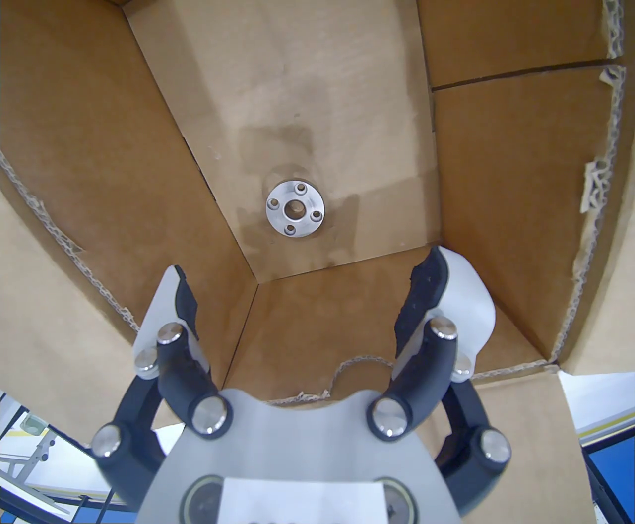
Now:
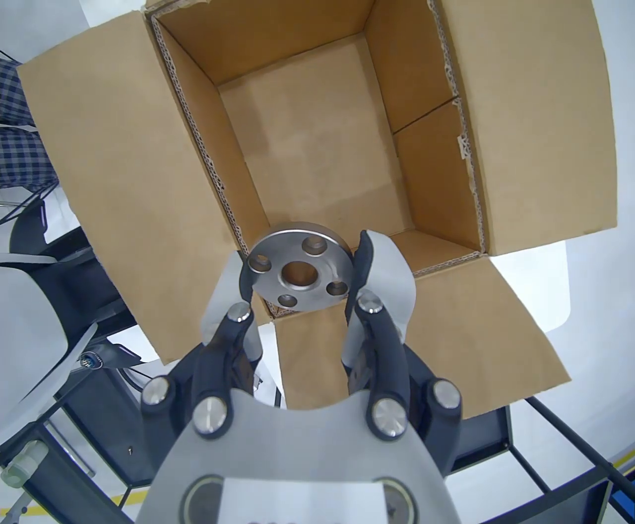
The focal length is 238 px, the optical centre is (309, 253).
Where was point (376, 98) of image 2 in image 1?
[408, 18]
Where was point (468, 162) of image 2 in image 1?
[590, 219]
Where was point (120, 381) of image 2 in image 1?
hidden
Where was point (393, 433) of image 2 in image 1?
on the gripper
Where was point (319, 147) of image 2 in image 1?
[300, 111]
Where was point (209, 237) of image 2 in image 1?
[78, 328]
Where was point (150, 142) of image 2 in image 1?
out of view
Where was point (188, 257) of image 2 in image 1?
[59, 351]
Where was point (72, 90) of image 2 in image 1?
out of view
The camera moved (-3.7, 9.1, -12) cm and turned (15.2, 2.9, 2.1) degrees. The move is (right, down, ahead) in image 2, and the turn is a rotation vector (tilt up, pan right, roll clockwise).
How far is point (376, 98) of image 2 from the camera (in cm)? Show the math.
Match in image 1: (408, 18)
Lens distortion: too large to triangulate
Depth by eye ≈ 33.1 cm
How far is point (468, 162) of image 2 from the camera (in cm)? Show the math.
Match in image 1: (590, 219)
Lens distortion: too large to triangulate
Depth by eye ≈ 21.3 cm
